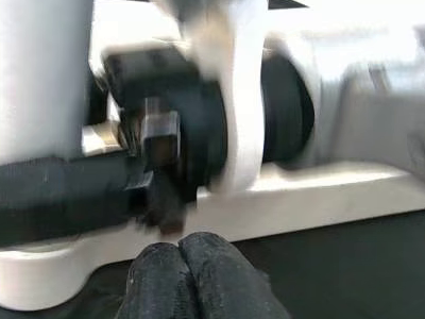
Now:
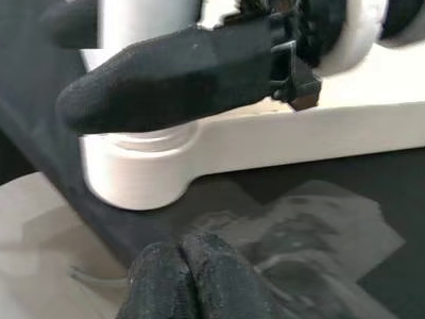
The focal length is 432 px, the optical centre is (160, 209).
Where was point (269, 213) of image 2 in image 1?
hidden
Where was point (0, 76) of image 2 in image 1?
out of view
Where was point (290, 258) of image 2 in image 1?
out of view
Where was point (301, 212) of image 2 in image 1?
hidden
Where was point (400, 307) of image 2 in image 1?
out of view
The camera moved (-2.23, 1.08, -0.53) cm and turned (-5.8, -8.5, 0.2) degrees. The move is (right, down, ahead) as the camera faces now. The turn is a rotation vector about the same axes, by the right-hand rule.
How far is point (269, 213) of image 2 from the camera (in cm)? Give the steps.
Same point in image 1: hidden, so can't triangulate
Estimated depth ≈ 23.1 cm
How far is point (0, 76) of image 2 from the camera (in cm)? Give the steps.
Same point in image 1: out of view, so can't triangulate
Estimated depth ≈ 30.6 cm
